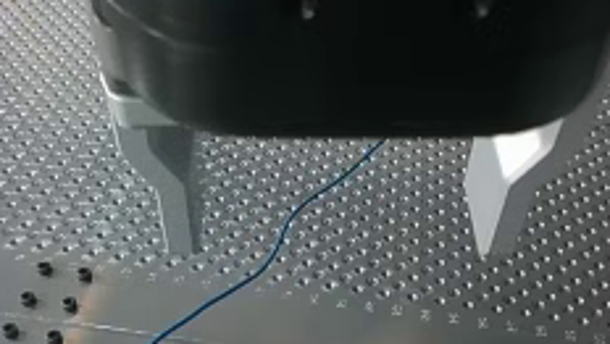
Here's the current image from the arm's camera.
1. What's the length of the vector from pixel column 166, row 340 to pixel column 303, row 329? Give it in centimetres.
approx 9.4 cm
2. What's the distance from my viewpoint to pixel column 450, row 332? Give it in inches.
About 21.8 in.
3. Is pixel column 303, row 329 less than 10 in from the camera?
No
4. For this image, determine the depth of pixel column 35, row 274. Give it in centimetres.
Roughly 57.1 cm from the viewpoint.
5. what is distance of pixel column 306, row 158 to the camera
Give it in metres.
The depth is 0.701 m.
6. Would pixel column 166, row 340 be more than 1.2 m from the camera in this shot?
No
